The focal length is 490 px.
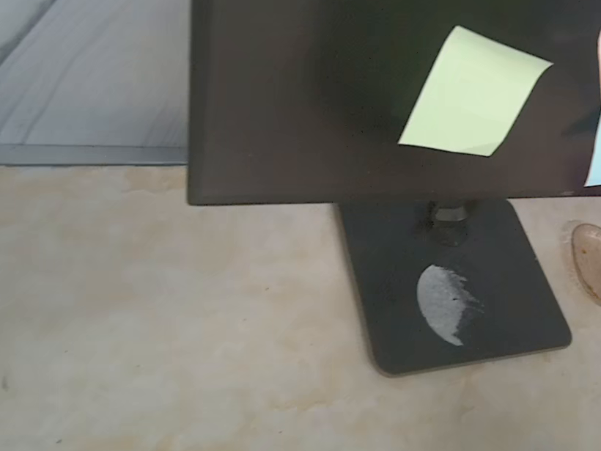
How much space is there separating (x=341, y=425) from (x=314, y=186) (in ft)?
0.65

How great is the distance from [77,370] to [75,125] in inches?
8.02

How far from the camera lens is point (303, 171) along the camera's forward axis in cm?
31.8

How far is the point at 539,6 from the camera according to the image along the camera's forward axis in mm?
236

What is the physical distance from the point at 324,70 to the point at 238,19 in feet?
0.16

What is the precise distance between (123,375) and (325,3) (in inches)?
11.57

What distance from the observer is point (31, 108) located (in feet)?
1.58

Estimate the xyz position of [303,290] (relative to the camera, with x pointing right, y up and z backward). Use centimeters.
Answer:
(0.9, -5.5, -47.5)

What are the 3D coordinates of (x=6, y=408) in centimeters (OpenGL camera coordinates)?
(-17.2, -10.5, -38.6)

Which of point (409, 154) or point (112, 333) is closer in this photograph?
point (409, 154)

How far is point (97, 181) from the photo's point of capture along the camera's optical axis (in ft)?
1.61

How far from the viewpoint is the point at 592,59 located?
0.27 metres

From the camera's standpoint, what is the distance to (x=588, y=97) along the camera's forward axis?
29.2cm

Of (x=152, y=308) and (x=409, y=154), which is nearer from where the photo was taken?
(x=409, y=154)

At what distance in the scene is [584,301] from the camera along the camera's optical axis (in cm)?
55.8

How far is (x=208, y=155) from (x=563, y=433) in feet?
1.37

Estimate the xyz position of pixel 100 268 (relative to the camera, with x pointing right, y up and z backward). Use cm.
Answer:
(-14.4, -2.9, -44.8)

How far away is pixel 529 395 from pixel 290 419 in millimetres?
240

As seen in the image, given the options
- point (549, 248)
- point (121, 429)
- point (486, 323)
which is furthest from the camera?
point (549, 248)

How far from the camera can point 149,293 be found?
1.460 ft

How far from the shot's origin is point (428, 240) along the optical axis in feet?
1.73

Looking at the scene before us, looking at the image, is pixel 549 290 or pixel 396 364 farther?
pixel 549 290

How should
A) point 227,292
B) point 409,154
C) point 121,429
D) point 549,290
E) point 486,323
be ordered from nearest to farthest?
point 409,154, point 121,429, point 227,292, point 486,323, point 549,290
